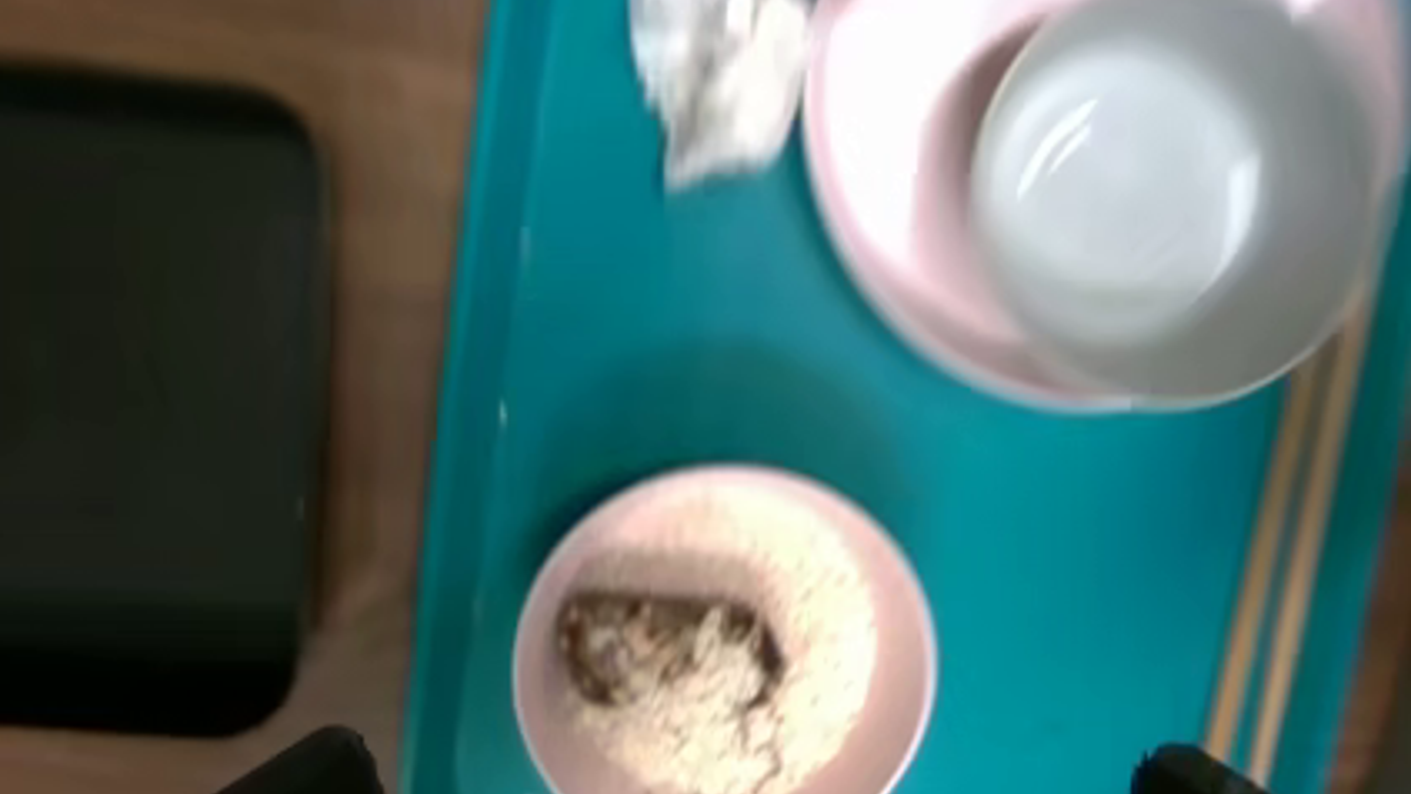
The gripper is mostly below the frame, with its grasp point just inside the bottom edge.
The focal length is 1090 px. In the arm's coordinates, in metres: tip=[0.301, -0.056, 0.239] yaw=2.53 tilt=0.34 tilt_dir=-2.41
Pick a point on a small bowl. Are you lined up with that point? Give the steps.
Small bowl: at (728, 672)
Going straight down, the gripper lands at: (693, 414)
Gap right in the picture ≈ 0.011 m
Gap up in the picture ≈ -0.075 m
Picture right, in the arm's axes = (cos(yaw), sin(yaw)) = (cos(2.53), sin(2.53)) = (-0.819, 0.574)
Picture up, in the arm's axes = (-sin(yaw), cos(yaw)) = (-0.574, -0.819)
Move = gap right × picture right + gap up × picture up = 0.011 × (-0.819, 0.574) + (-0.075) × (-0.574, -0.819) = (0.034, 0.068) m
Goal = tip + move = (0.301, -0.056) + (0.034, 0.068) = (0.335, 0.012) m
Distance to move = √(0.034² + 0.068²) = 0.076 m
Lined up (within 0.02 m)? 0.076 ≥ 0.02, so no
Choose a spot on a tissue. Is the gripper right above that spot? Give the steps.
Tissue: at (718, 41)
Going straight down, the gripper lands at: (693, 414)
Gap right in the picture ≈ 0.005 m
Gap up in the picture ≈ 0.107 m
Picture right, in the arm's axes = (cos(yaw), sin(yaw)) = (cos(2.53), sin(2.53)) = (-0.819, 0.574)
Picture up, in the arm's axes = (-sin(yaw), cos(yaw)) = (-0.574, -0.819)
Move = gap right × picture right + gap up × picture up = 0.005 × (-0.819, 0.574) + 0.107 × (-0.574, -0.819) = (-0.066, -0.085) m
Goal = tip + move = (0.301, -0.056) + (-0.066, -0.085) = (0.235, -0.141) m
Distance to move = √((-0.066)² + (-0.085)²) = 0.108 m
Lined up (within 0.02 m)? 0.108 ≥ 0.02, so no
